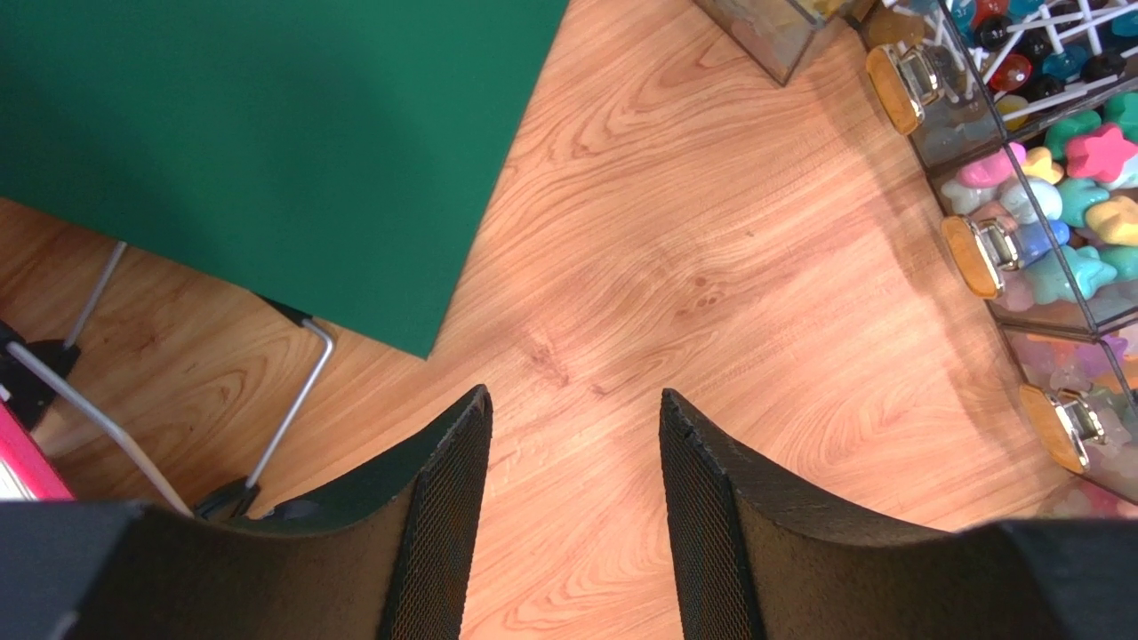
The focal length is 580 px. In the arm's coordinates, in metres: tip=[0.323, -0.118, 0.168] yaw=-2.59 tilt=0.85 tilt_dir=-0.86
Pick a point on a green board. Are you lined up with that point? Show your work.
Green board: pixel (270, 136)
Where the gripper would land if lowered straight down: (630, 350)
Gap right in the picture ≈ -0.183 m
Gap up in the picture ≈ 0.109 m
Picture right, in the arm's axes = (cos(yaw), sin(yaw)) = (cos(-2.59), sin(-2.59)) = (-0.852, -0.524)
Picture up, in the arm's axes = (-sin(yaw), cos(yaw)) = (0.524, -0.852)
Move = gap right × picture right + gap up × picture up = -0.183 × (-0.852, -0.524) + 0.109 × (0.524, -0.852) = (0.213, 0.003) m
Target = tip + move = (0.323, -0.118) + (0.213, 0.003) = (0.536, -0.115) m
Length of the move = √(0.213² + 0.003²) = 0.213 m
Lined up (within 0.02 m)? 0.213 ≥ 0.02, so no
